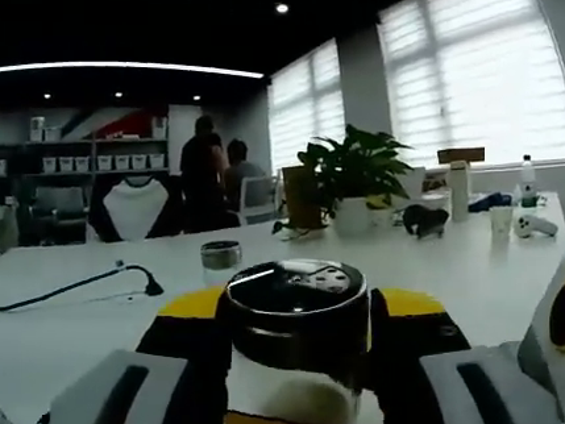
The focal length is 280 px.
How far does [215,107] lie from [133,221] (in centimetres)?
471.4

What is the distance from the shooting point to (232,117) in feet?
17.74

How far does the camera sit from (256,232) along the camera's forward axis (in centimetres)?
110.0

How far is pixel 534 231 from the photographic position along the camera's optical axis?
1.656 ft

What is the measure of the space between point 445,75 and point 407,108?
20.13 inches

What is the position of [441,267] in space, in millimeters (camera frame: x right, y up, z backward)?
(320, -126, -493)

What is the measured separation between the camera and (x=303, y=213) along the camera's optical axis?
42.20 inches

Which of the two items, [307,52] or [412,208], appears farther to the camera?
[307,52]

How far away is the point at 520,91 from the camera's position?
1.34 m

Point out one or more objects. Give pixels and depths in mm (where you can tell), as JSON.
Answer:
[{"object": "white table", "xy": [71, 331]}, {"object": "small microphone", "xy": [154, 285], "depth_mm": 474}, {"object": "seasoning bottle", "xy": [295, 311]}, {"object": "potted plant", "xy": [354, 173], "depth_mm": 854}]

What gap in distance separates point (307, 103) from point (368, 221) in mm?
3046

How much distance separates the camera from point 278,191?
267.7 centimetres

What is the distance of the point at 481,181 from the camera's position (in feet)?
5.79

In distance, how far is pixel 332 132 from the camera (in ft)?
10.49

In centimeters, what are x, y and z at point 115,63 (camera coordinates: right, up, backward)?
(-223.5, 179.6, -273.5)

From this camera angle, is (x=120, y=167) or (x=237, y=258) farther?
(x=120, y=167)

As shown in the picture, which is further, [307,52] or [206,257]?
[307,52]

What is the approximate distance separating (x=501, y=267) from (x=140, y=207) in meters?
1.24
